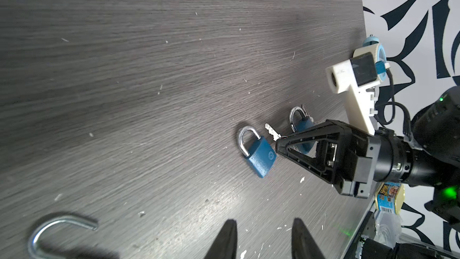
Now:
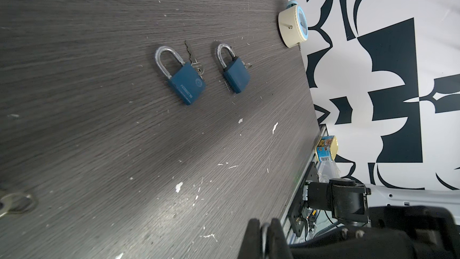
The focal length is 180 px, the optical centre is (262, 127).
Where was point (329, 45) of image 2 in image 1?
[410, 80]
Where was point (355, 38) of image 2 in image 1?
[450, 76]
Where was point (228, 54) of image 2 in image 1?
[299, 115]
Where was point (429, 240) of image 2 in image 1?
moved
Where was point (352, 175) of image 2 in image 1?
[418, 228]
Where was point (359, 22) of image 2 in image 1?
[458, 60]
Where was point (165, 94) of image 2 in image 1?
[241, 168]
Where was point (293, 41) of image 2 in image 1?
hidden
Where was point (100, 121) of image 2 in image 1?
[193, 205]
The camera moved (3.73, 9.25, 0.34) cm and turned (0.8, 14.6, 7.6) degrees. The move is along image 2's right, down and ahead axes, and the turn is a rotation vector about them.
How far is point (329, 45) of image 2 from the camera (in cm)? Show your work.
In image 1: (410, 80)
Lens distortion: small, but non-square pixels can throw off triangulation
Depth by eye ≈ 59.0 cm
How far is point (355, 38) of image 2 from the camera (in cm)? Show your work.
In image 1: (450, 76)
Lens distortion: small, but non-square pixels can throw off triangulation
Depth by eye ≈ 54.8 cm
